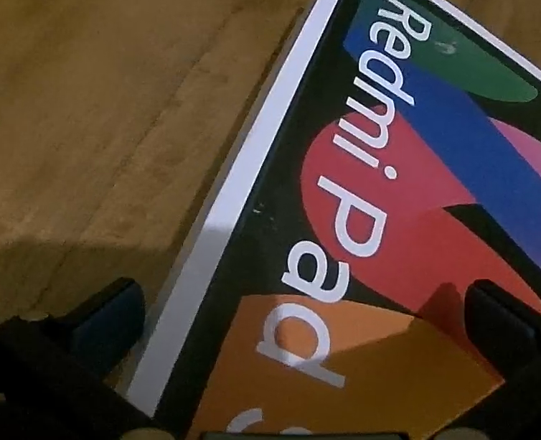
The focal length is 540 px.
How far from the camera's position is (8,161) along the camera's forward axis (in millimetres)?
182

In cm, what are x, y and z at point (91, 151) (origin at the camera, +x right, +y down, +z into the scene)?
(-6.8, -2.5, 19.6)

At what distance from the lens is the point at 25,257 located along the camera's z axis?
173 mm

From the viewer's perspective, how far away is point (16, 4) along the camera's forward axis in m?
0.206

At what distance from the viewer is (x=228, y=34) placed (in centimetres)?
24.1

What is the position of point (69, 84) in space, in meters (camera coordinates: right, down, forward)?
(-0.081, -0.053, 0.203)

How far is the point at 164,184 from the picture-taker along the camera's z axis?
0.202m

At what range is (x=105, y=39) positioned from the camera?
21.6 cm

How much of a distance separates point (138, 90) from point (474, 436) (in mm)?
187

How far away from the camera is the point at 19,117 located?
190 millimetres

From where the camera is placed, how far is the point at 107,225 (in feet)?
0.618

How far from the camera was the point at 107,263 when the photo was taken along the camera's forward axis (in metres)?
0.183

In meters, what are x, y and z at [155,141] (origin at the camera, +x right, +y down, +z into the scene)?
(-0.045, -0.030, 0.207)
